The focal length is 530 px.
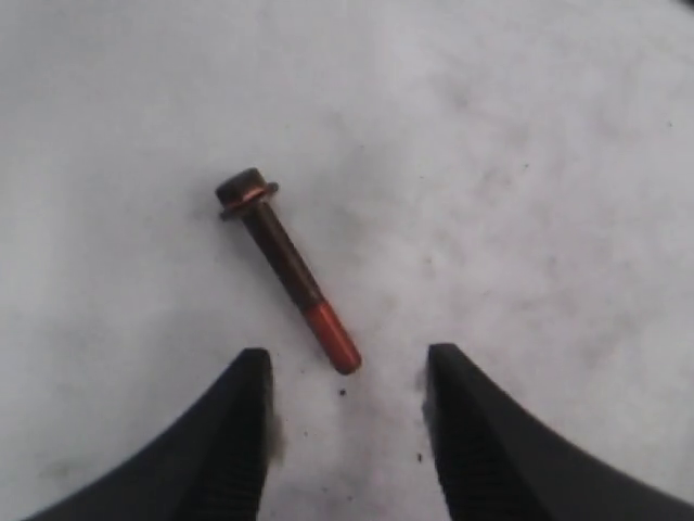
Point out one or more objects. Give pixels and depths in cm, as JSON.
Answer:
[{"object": "bolt", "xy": [284, 262], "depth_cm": 16.5}]

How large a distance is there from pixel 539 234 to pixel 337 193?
0.079 meters

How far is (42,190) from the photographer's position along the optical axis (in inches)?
6.22

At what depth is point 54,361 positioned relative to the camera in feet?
0.534

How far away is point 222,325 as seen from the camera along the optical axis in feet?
0.572

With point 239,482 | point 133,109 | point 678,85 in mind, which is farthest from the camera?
point 678,85

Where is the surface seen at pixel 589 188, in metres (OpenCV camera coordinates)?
(0.091, -0.019, 0.203)

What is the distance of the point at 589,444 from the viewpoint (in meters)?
0.213

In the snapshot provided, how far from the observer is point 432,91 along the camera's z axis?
185mm

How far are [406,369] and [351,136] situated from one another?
8.5 centimetres

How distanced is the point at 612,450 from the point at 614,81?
0.476 ft

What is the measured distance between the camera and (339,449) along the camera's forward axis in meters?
0.188

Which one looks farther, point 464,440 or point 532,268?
point 532,268

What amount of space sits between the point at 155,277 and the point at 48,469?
0.067m

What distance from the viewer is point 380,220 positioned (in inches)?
7.25

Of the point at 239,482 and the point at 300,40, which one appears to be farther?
the point at 300,40

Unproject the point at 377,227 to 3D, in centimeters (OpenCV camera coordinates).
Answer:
(1.0, -0.4, 18.4)

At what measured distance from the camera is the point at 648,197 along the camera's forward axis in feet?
0.688
